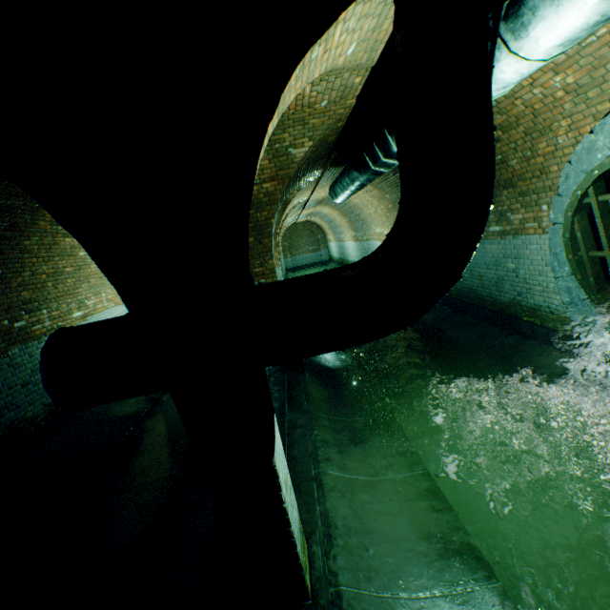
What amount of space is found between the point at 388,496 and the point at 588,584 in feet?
5.41

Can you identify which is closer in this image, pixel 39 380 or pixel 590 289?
pixel 590 289

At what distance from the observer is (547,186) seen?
4.67 meters

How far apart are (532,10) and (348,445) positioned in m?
4.41

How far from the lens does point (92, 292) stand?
819 cm

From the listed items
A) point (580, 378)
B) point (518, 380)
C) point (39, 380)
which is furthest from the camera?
point (39, 380)

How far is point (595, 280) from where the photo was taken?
4.07m

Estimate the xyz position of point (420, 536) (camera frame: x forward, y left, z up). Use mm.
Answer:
(2924, -1110, -2216)

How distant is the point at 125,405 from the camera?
288 inches

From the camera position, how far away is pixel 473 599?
7.84ft

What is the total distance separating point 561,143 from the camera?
412 centimetres

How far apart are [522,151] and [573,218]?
1521mm

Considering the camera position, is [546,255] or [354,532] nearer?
[354,532]

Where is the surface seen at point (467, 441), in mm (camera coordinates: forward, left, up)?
(4168, -2221, -1869)

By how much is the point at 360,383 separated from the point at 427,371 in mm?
1429

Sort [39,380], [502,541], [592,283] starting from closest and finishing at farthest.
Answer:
[502,541] < [592,283] < [39,380]

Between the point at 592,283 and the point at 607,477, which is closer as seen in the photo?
the point at 607,477

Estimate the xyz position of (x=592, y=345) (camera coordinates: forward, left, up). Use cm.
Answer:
(431, -406, -57)

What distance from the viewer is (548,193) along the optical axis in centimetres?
471

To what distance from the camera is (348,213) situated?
16.6m

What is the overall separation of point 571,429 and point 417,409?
194cm

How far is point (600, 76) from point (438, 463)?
4.72 meters

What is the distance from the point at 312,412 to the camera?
15.8 feet
